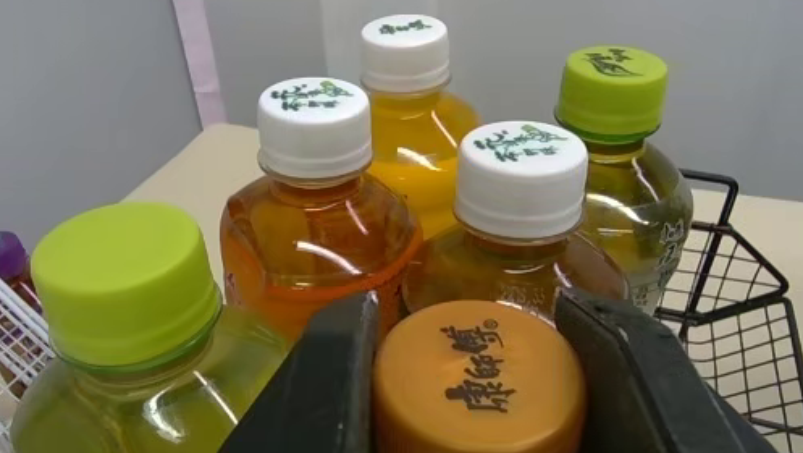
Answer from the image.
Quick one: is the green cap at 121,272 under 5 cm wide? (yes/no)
yes
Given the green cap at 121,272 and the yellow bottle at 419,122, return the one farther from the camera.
the yellow bottle
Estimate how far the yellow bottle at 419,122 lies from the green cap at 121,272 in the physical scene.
12.8 cm
